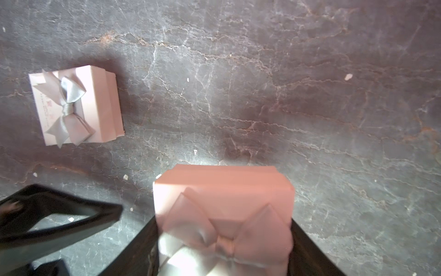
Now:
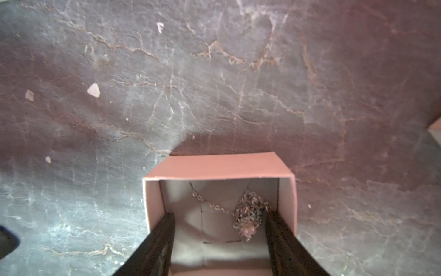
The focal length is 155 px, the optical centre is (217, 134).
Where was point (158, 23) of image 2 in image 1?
[194, 150]
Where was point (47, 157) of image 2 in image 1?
[131, 208]
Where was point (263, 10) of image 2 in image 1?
[246, 148]
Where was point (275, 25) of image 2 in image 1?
[252, 155]
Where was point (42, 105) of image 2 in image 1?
[132, 182]
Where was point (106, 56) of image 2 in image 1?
[167, 162]
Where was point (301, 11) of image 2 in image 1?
[264, 150]
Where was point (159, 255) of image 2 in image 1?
on the gripper
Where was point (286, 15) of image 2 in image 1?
[257, 151]
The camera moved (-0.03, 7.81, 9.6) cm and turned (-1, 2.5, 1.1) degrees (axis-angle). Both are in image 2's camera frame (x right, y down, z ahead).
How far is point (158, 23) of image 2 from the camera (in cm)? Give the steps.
Same point in image 1: (194, 150)
Lens distortion: small, but non-square pixels can throw off triangulation
Estimated depth ≈ 9.4 cm
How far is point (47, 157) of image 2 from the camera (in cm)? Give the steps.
Same point in image 1: (131, 208)
Lens distortion: small, but non-square pixels can throw off triangulation
Estimated depth ≈ 11.5 cm
